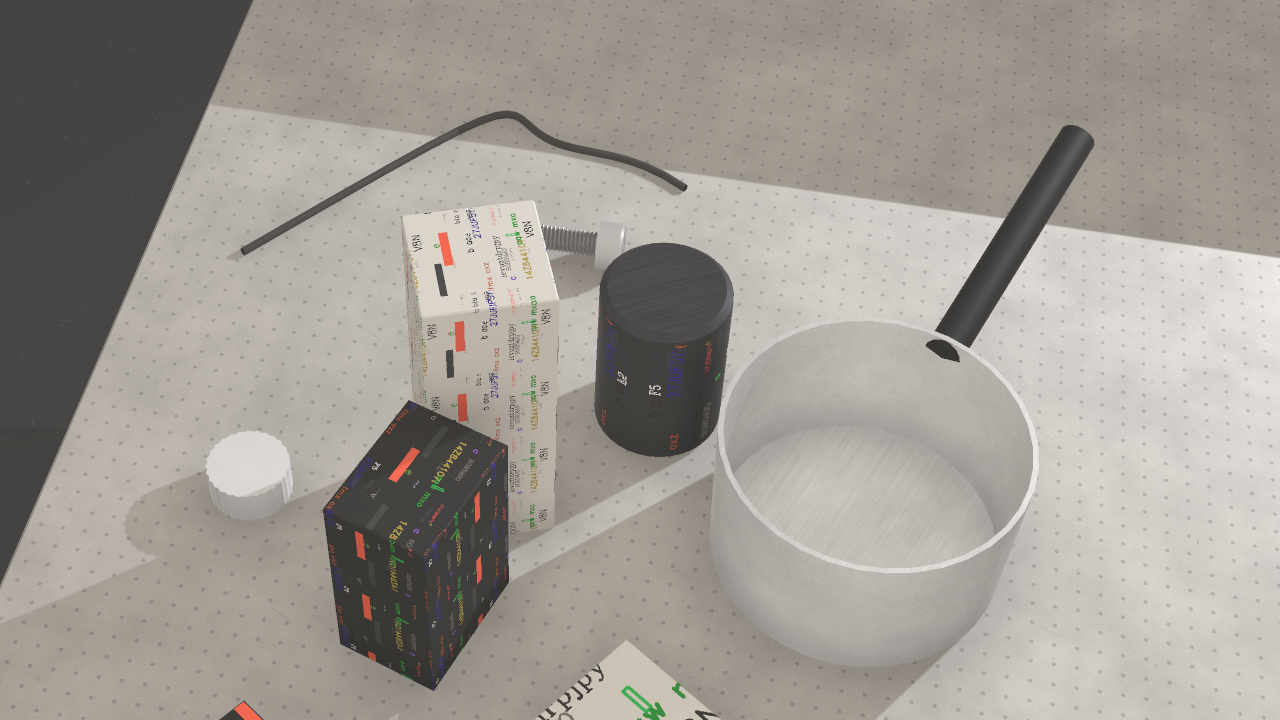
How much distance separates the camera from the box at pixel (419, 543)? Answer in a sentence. The camera's distance to the box at pixel (419, 543) comes out to 961 mm.
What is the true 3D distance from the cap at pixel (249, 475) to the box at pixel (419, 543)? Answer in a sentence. A string stretched from the cap at pixel (249, 475) to the box at pixel (419, 543) would measure 186 mm.
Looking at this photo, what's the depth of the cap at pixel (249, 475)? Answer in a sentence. Relative to the camera, the cap at pixel (249, 475) sits at a depth of 1109 mm.
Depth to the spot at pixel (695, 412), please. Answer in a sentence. The estimated depth of the spot at pixel (695, 412) from the camera is 1130 mm.
